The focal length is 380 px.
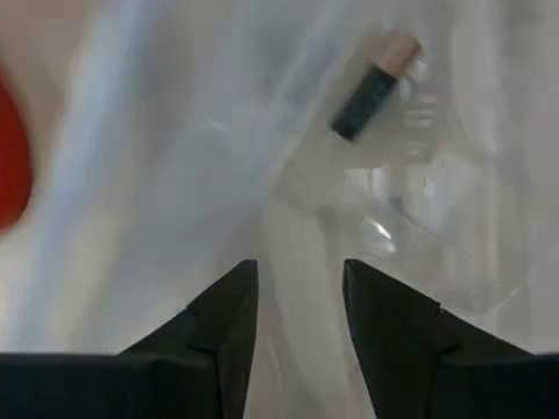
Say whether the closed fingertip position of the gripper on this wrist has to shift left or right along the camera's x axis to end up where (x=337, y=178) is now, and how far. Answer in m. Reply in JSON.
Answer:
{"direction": "right", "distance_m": 0.023}

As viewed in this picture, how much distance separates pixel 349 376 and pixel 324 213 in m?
0.114

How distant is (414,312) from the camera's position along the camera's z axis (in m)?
0.073

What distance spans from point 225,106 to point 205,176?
40mm

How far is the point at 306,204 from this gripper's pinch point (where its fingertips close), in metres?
0.100

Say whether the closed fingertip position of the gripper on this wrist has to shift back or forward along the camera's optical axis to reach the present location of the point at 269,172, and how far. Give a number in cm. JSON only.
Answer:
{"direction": "forward", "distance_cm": 9.4}

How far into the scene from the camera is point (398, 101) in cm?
18.3

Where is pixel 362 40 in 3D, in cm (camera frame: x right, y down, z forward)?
(3.8, -7.9, 17.6)

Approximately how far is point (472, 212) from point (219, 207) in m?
0.135

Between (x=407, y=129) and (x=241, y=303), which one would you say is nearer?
(x=241, y=303)

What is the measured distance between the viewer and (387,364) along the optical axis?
78mm

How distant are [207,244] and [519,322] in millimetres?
185

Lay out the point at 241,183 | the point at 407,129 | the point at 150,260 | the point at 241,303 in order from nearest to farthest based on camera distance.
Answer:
the point at 241,303, the point at 407,129, the point at 241,183, the point at 150,260

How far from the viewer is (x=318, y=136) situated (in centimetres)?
19.3

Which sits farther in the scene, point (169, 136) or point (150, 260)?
point (150, 260)

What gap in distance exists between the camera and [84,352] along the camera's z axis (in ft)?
0.870

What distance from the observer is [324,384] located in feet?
0.814

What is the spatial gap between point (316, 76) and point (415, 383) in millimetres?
151

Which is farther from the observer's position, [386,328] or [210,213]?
[210,213]

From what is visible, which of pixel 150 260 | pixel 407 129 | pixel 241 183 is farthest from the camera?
pixel 150 260

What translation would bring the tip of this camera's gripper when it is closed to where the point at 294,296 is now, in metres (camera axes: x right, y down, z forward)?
(0.001, 0.032, 0.118)

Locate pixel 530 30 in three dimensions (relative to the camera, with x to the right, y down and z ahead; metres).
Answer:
(0.110, -0.078, 0.166)

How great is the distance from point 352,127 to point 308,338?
0.133m

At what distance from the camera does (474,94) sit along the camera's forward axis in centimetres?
17.8

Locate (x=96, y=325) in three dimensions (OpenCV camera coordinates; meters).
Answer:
(-0.127, 0.080, 0.255)

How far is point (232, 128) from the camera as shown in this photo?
0.647 feet

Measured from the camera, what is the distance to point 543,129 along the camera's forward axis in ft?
0.588
